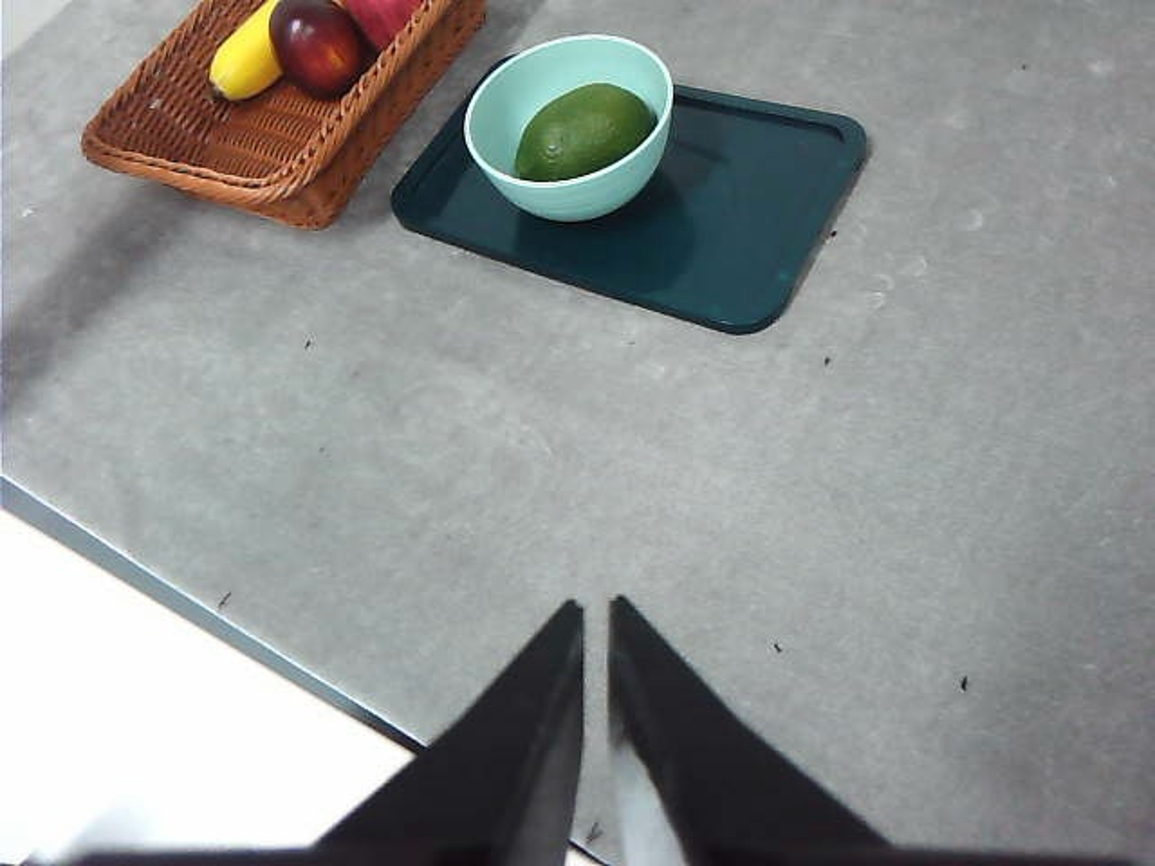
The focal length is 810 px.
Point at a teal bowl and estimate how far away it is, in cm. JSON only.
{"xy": [578, 199], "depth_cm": 44.3}
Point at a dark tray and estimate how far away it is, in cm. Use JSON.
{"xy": [740, 217], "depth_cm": 47.1}
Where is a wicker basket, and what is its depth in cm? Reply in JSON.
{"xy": [273, 136], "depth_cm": 57.7}
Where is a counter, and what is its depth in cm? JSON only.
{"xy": [596, 453], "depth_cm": 41.6}
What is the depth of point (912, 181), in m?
0.465
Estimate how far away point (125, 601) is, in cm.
43.0
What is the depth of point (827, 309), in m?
0.434
